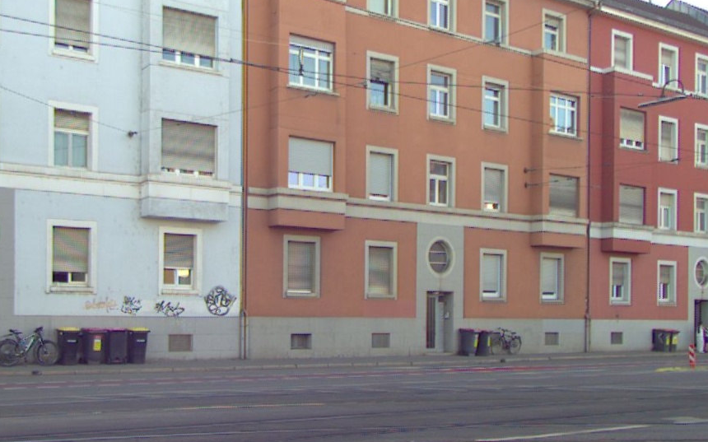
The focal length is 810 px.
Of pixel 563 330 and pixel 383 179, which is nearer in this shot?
pixel 383 179

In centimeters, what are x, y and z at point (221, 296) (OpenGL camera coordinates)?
(-444, -240, -2657)

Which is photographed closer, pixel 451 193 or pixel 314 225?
pixel 314 225

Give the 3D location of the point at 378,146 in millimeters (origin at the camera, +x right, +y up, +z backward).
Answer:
(794, 2660, -31270)

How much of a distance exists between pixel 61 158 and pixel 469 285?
17402mm

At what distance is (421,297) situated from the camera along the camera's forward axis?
106 feet

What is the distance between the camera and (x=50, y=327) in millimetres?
22716

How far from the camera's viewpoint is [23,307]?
73.2 feet

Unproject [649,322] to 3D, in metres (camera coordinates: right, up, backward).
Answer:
(13.99, -4.82, -41.40)

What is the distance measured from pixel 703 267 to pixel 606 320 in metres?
8.37

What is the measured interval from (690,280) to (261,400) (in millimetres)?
35859

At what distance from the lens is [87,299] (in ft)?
77.4

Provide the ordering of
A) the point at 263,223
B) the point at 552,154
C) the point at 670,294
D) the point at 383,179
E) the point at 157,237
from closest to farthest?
1. the point at 157,237
2. the point at 263,223
3. the point at 383,179
4. the point at 552,154
5. the point at 670,294

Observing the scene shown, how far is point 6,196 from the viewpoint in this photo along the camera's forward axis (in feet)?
73.1

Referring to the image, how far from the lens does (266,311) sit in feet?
90.5

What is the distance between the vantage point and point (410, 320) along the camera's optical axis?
104 feet

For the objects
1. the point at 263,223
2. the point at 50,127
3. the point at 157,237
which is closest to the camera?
the point at 50,127

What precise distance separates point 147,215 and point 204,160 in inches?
100

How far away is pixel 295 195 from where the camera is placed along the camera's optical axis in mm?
28020

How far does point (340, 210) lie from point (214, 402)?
1749 centimetres

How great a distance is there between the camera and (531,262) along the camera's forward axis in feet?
119

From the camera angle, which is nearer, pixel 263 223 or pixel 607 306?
pixel 263 223

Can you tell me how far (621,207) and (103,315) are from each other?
84.0 feet
